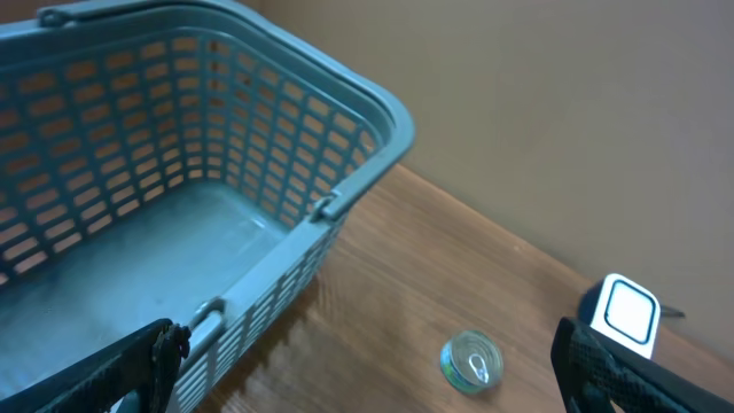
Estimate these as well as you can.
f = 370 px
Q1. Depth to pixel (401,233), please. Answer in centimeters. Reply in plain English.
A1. Along the camera's viewing axis, pixel (401,233) is 63.5 centimeters out.

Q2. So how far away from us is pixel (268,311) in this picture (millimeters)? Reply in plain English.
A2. Pixel (268,311) is at a depth of 350 millimeters.

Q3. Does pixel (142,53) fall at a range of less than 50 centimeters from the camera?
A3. Yes.

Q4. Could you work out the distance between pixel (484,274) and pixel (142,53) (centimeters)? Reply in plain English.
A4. Measured in 3D, the distance from pixel (484,274) to pixel (142,53) is 56.3 centimeters.

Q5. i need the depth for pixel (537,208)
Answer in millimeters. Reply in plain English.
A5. The estimated depth of pixel (537,208) from the camera is 683 millimeters.

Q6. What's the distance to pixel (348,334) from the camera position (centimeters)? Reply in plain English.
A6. Relative to the camera, pixel (348,334) sits at a depth of 49.0 centimeters.

